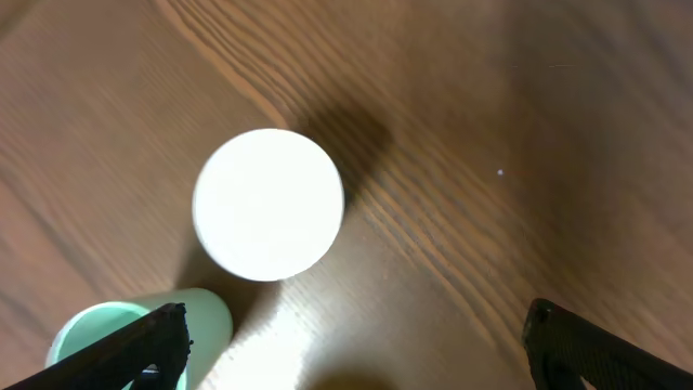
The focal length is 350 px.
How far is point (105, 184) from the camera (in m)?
0.281
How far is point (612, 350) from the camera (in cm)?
6.5
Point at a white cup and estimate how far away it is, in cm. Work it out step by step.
Pixel: (269, 204)
Edge pixels: (267, 129), (267, 281)
Apparent size = 281 - 129 = 152 px
Real size ~ 7.9 cm
Distance from the camera = focal length * real size / apparent size = 350 * 7.9 / 152 = 18.2 cm
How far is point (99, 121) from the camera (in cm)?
28.5
